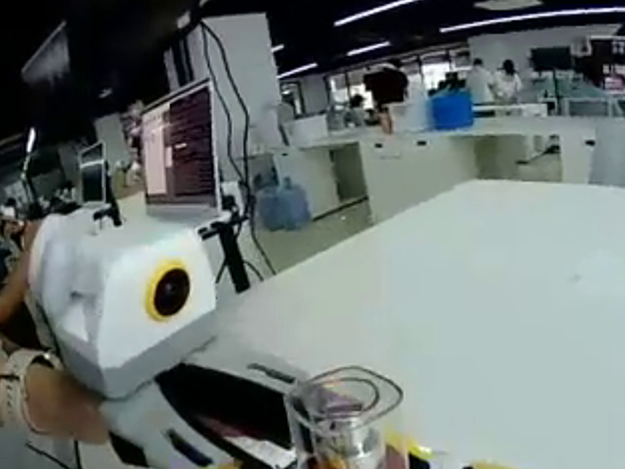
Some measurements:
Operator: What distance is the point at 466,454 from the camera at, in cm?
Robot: I'd say 27.8 cm.
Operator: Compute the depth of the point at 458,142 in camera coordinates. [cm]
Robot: Depth: 267.7 cm.
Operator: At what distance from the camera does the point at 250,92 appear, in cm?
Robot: It's roughly 444.6 cm from the lens.
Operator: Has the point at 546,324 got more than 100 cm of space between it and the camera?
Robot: No.
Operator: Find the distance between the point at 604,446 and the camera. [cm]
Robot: I'd estimate 23.5 cm.
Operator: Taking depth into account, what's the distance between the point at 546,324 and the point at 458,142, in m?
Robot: About 2.480 m.
